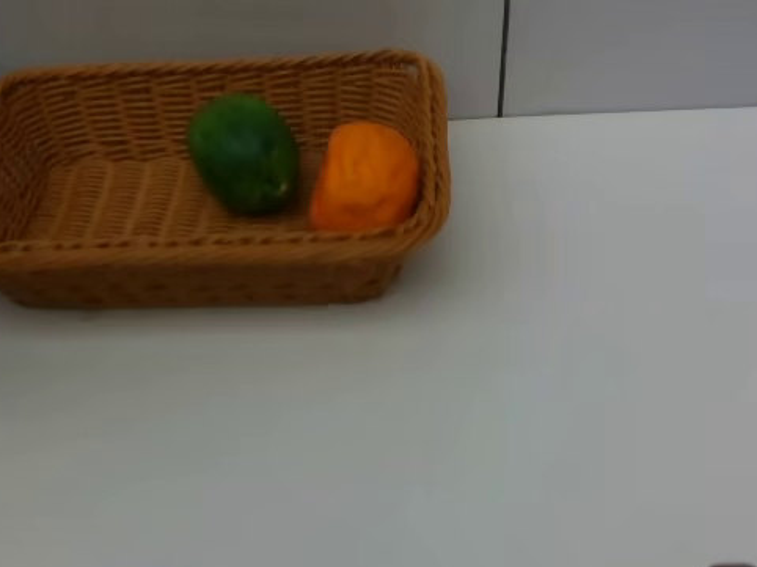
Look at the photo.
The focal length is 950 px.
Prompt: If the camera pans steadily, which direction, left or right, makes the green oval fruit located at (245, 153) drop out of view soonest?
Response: right

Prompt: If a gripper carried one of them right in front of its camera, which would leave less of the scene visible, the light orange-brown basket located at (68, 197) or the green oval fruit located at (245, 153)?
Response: the light orange-brown basket

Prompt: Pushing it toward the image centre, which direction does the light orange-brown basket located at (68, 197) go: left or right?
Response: right

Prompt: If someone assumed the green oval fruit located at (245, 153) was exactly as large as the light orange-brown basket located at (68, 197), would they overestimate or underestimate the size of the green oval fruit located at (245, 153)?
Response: overestimate

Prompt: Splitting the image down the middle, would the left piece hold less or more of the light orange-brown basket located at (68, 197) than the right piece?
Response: more

